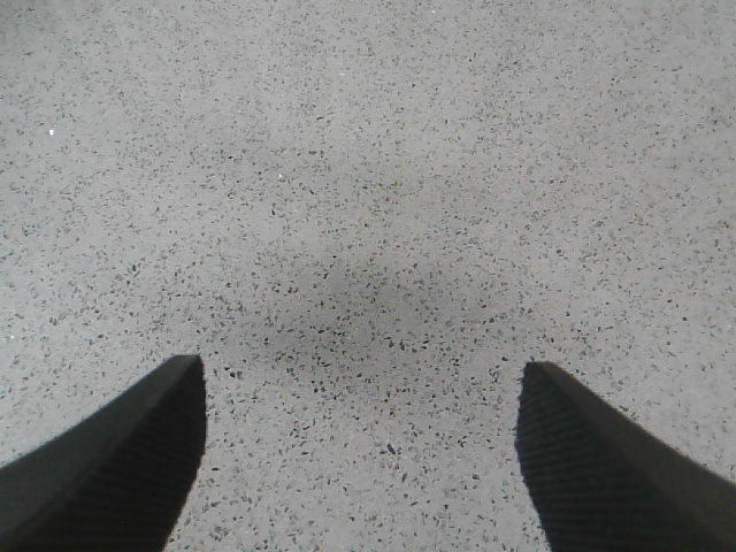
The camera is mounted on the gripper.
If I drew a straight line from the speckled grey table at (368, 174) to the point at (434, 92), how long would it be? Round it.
7cm
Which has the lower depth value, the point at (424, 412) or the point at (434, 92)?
The point at (424, 412)
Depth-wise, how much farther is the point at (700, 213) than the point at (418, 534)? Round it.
7cm
